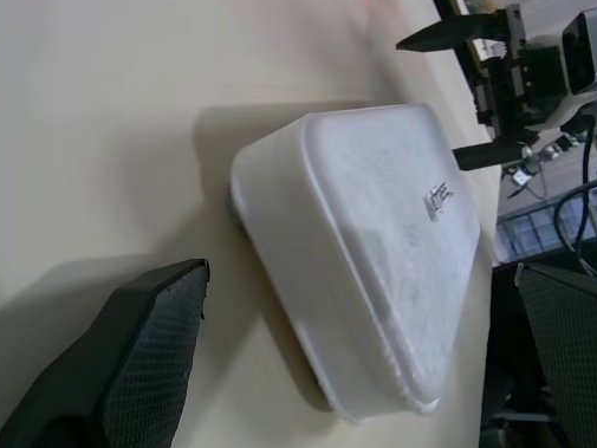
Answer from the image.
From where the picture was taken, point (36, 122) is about 90 millimeters away.
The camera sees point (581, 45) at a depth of 249 millimeters.
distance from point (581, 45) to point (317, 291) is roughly 234 millimeters
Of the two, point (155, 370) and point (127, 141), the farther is point (127, 141).
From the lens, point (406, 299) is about 118 millimeters away.
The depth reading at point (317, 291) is 112 millimeters.
